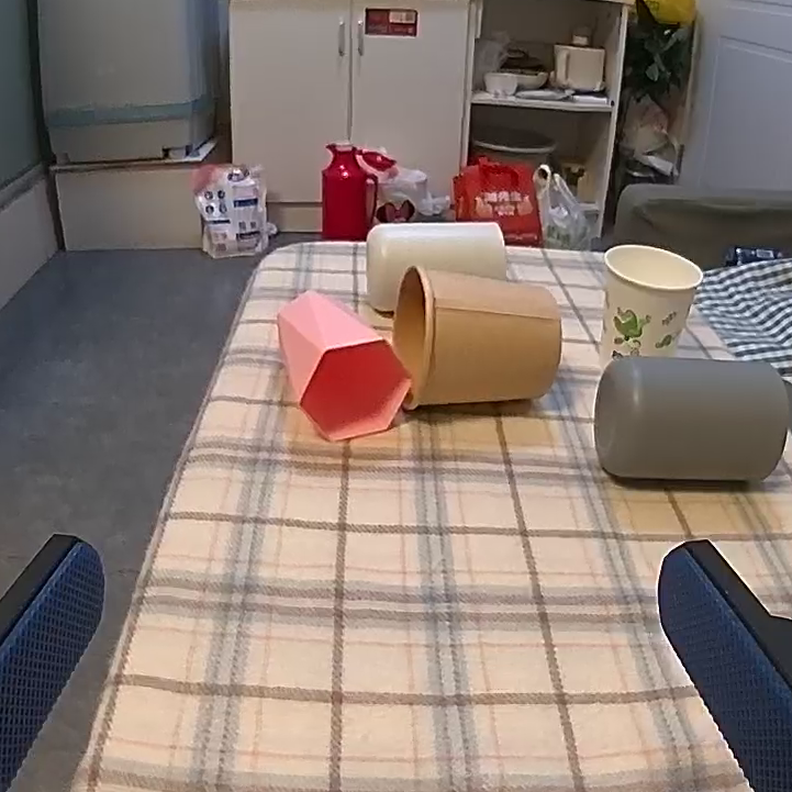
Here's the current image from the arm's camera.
<question>How far is the tan cup at [480, 337] from me, looking through this camera, in cm? Leave out the unit.</question>
<answer>38.8</answer>
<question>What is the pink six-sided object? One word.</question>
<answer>Cup</answer>
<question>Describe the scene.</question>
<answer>Several cups and rounded containers sit on a table covered with a plaid cloth, most of them lying on their sides. Behind the table are a white cabinet, open shelves, and bags and a red jug near the floor. Two dark blue gripper fingers show at the lower edges.</answer>
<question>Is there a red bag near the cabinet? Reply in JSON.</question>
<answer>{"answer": "yes"}</answer>
<question>I'm curious how wide the pink hexagonal cup at [344, 367] is. In cm, please. Leave out the unit.</question>
<answer>6.2</answer>
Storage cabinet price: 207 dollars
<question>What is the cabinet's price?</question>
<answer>The cabinet's price is 207 dollars.</answer>
